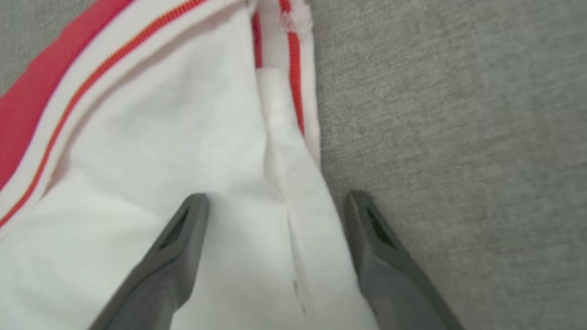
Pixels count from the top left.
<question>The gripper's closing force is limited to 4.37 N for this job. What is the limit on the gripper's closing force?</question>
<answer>The closing force is limited to 4.37 N.</answer>
<question>Depth to the spot at x=161, y=172, please.</question>
<answer>The depth is 98 mm.</answer>
<question>From the camera, how far is point x=516, y=161?</question>
<answer>Somewhere near 79 mm.</answer>
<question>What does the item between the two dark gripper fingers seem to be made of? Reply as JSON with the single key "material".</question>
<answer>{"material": "fabric"}</answer>
<question>How far do you reckon the spot at x=161, y=172 is from point x=322, y=215?</question>
<answer>approx 49 mm</answer>
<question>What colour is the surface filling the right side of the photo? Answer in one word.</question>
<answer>Grey</answer>
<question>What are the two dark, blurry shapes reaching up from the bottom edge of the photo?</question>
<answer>They appear to be the two fingers of the gripper.</answer>
